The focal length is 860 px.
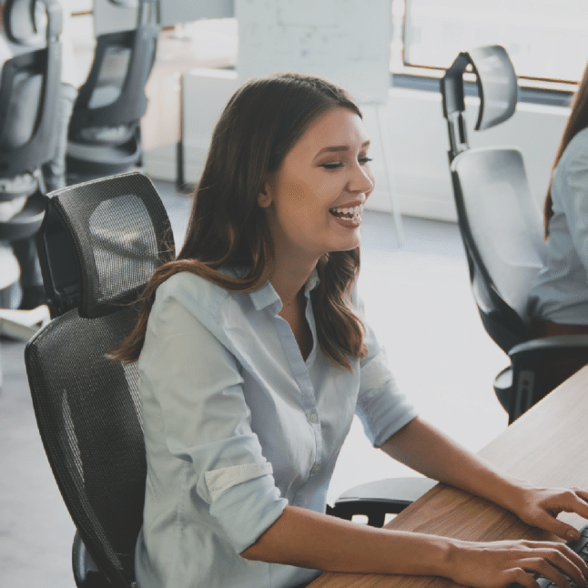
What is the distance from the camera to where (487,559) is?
0.92 metres

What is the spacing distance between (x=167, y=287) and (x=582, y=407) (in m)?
0.70

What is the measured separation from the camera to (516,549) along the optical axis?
0.93m

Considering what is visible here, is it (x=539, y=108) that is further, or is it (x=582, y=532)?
(x=539, y=108)

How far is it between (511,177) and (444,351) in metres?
1.27

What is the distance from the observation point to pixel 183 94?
497 centimetres

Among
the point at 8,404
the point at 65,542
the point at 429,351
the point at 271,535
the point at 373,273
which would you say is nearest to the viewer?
the point at 271,535

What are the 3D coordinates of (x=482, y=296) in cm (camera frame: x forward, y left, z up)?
(188, -42, 0)

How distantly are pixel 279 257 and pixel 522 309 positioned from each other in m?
0.96

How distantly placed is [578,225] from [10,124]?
1744mm

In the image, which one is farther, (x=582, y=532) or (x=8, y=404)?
(x=8, y=404)

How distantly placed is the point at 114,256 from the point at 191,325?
0.22m

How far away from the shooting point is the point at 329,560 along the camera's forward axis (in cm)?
95

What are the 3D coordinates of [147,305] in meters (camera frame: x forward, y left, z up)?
(1.12, 0.19, -0.01)

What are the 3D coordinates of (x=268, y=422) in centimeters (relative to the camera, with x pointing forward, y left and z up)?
(106, 3, -16)

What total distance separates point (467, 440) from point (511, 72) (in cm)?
110

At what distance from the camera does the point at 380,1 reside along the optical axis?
13.4ft

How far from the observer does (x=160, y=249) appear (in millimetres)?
1238

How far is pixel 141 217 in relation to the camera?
1225 mm

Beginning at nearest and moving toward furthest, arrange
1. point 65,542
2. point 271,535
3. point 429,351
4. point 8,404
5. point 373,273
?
point 271,535
point 65,542
point 8,404
point 429,351
point 373,273

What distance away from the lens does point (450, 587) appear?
92cm

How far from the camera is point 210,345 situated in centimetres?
101

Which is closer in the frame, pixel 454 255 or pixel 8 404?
pixel 8 404
